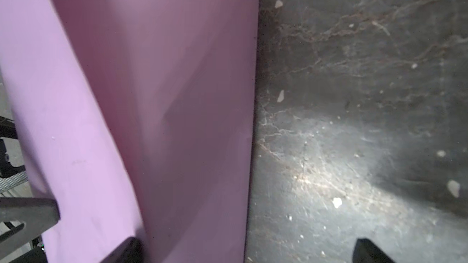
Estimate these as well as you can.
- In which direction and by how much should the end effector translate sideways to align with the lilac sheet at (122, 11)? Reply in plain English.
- For the fingers to line up with the lilac sheet at (122, 11), the hand should shift 3.5 centimeters to the left.
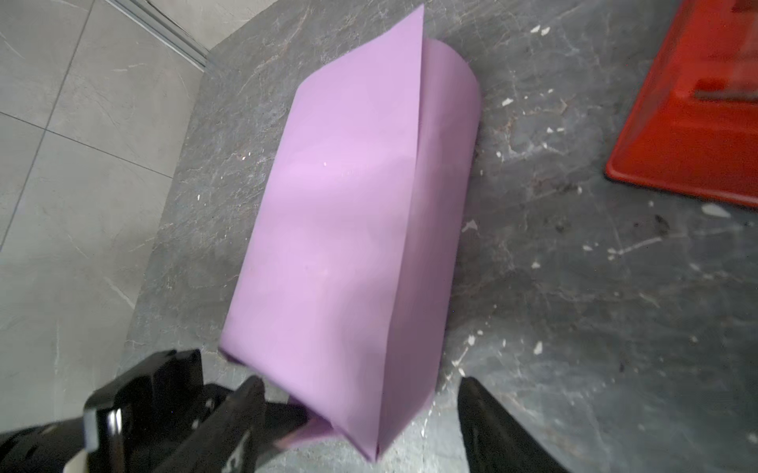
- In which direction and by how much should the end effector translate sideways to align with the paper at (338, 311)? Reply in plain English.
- For the fingers to line up with the paper at (338, 311), the hand should shift 1.2 centimeters to the left.
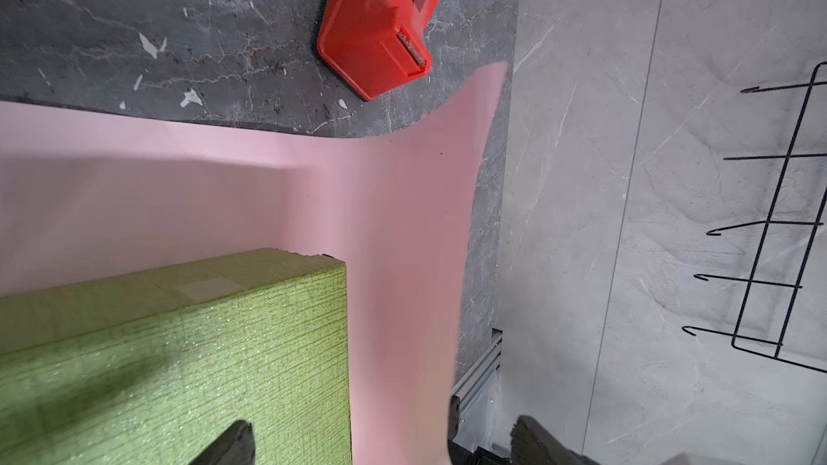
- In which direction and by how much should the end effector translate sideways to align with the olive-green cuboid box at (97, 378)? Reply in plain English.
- For the fingers to line up with the olive-green cuboid box at (97, 378), the hand should shift 8.4 centimeters to the left.
